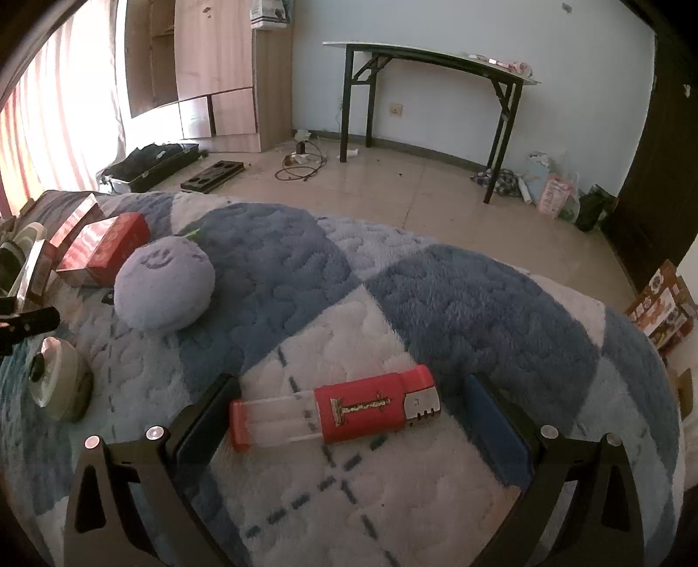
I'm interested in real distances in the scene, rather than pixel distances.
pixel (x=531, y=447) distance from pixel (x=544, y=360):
5.5 cm
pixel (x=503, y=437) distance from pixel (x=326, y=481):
5.7 cm
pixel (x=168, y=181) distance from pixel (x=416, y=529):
162.1 cm
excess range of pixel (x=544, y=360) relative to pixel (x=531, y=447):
4.0 cm
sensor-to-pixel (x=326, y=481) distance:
7.2 cm
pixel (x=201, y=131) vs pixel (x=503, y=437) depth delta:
116.4 cm
